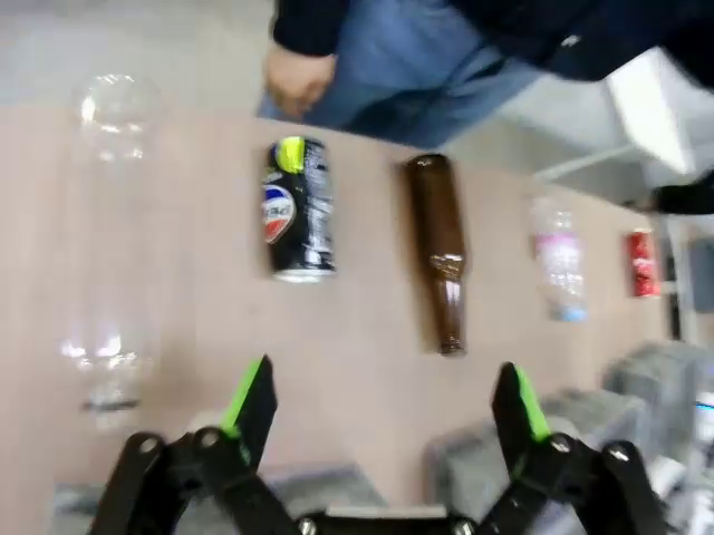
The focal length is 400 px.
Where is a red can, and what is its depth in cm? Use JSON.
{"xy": [638, 264], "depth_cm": 61.7}
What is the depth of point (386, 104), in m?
0.551
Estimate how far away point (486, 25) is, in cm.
35.0
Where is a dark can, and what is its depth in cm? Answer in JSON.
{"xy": [299, 207], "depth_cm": 30.9}
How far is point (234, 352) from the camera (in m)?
0.311
